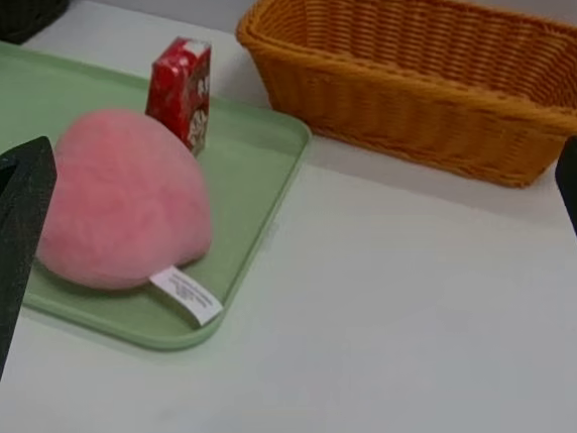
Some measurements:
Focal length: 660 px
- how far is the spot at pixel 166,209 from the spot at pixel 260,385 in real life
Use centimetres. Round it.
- 11 centimeters
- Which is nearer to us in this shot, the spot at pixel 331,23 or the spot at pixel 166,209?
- the spot at pixel 166,209
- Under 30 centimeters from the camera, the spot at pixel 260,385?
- no
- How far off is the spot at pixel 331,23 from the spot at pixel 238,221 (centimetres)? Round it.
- 28 centimeters
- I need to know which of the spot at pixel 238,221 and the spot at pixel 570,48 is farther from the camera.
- the spot at pixel 570,48
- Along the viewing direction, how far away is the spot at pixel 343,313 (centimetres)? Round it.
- 41 centimeters
